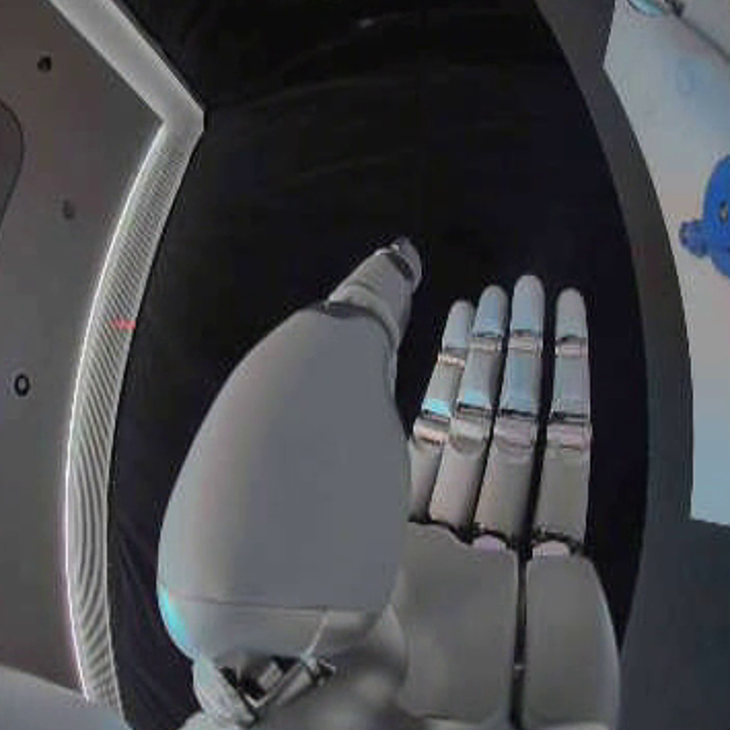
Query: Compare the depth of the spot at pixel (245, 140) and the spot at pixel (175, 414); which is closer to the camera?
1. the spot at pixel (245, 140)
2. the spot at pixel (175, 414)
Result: 2. the spot at pixel (175, 414)
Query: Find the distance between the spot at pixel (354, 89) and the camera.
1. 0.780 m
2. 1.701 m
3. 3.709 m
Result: 1. 0.780 m
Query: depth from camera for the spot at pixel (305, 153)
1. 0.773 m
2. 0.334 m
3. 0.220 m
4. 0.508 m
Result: 1. 0.773 m
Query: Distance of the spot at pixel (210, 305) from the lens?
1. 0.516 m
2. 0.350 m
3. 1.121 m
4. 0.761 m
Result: 4. 0.761 m
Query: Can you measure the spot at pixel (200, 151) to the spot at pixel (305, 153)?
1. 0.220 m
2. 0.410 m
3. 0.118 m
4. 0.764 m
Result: 4. 0.764 m
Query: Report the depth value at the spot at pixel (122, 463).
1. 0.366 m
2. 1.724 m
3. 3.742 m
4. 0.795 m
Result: 4. 0.795 m
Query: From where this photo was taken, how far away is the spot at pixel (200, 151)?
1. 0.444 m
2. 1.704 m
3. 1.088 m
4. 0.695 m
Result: 3. 1.088 m
